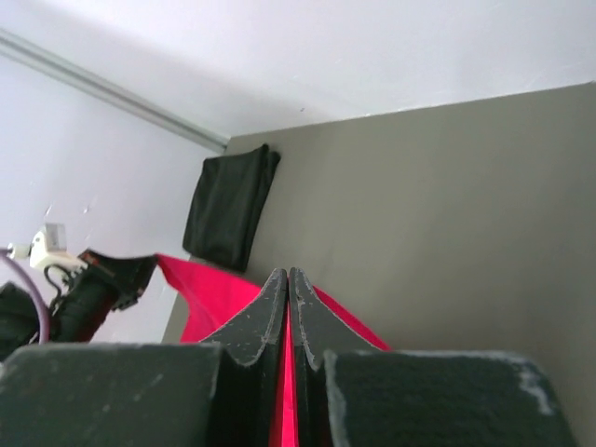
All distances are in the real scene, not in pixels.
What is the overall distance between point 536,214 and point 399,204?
12.7 cm

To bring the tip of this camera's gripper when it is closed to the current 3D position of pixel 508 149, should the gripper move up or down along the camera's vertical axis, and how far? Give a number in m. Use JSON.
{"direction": "up", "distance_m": 0.084}

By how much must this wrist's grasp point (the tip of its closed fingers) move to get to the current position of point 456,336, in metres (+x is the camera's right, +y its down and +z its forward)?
(0.130, 0.067, 0.139)

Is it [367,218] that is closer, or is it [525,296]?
[525,296]

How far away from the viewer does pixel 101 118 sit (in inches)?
26.23

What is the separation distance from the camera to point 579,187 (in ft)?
0.831

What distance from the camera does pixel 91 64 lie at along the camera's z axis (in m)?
0.569

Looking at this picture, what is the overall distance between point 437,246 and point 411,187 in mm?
70

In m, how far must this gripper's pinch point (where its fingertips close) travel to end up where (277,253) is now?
0.354

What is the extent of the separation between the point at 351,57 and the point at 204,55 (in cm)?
18.6

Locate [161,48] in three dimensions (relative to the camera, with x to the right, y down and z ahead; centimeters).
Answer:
(-16.6, -21.7, 44.0)

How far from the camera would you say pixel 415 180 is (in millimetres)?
363

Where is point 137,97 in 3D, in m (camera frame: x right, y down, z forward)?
(-0.293, -0.236, 0.662)

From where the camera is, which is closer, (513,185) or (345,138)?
(513,185)

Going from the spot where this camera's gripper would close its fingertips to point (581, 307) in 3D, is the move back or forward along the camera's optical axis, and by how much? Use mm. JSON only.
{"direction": "forward", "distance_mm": 84}

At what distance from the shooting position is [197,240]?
65.3cm

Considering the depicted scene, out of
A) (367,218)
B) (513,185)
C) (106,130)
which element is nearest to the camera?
(513,185)

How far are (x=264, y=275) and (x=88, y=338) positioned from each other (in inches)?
9.39

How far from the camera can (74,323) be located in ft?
1.464

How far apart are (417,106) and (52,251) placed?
47.1cm

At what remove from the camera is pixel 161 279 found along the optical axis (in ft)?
2.580

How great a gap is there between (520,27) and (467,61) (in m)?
0.053

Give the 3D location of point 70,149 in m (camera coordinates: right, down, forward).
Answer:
(-0.407, -0.138, 0.646)

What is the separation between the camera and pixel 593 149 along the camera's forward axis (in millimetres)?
254

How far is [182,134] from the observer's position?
0.748m

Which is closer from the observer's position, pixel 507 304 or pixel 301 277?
pixel 301 277

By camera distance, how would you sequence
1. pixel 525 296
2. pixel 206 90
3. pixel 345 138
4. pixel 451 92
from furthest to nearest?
pixel 206 90 > pixel 345 138 > pixel 451 92 > pixel 525 296
